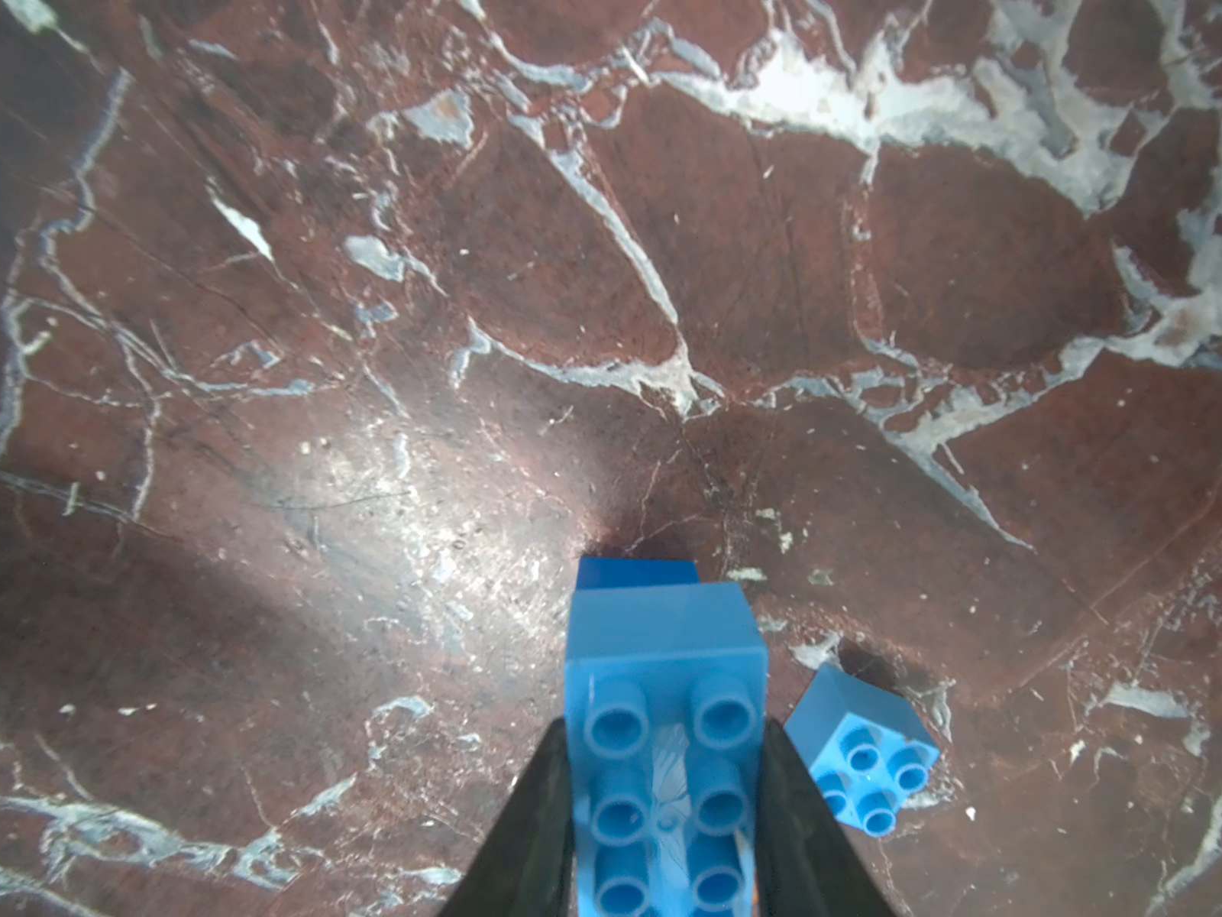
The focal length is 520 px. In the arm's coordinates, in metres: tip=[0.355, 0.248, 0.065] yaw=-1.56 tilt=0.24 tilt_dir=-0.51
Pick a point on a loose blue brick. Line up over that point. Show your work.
Loose blue brick: at (851, 714)
Spot straight below the gripper: (664, 744)
Error right in the image ≈ 0.056 m
Error up in the image ≈ -0.027 m (measured parallel to the ground, though from here the point appears above the landing spot)
Image right, in the arm's axes = (cos(yaw), sin(yaw)) = (cos(-1.56), sin(-1.56)) = (0.011, -1.000)
Image up, in the arm's axes = (-sin(yaw), cos(yaw)) = (1.000, 0.011)
Move = error right · image right + error up · image up = 0.056 · (0.011, -1.000) + (-0.027) · (1.000, 0.011) = (-0.026, -0.056) m
Target = tip + move = (0.355, 0.248) + (-0.026, -0.056) = (0.329, 0.192) m
Length of the move = √((-0.026)² + (-0.056)²) = 0.062 m
Lined up before the move (within 0.02 m)? 0.062 ≥ 0.02, so no
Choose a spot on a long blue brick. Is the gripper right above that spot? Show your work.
Long blue brick: at (654, 626)
Spot straight below the gripper: (664, 744)
Error right in the image ≈ -0.002 m
Error up in the image ≈ 0.026 m
Image right, in the arm's axes = (cos(yaw), sin(yaw)) = (cos(-1.56), sin(-1.56)) = (0.011, -1.000)
Image up, in the arm's axes = (-sin(yaw), cos(yaw)) = (1.000, 0.011)
Move = error right · image right + error up · image up = -0.002 · (0.011, -1.000) + 0.026 · (1.000, 0.011) = (0.026, 0.002) m
Target = tip + move = (0.355, 0.248) + (0.026, 0.002) = (0.381, 0.250) m
Length of the move = √(0.026² + 0.002²) = 0.026 m
Lined up (within 0.02 m)? 0.026 ≥ 0.02, so no
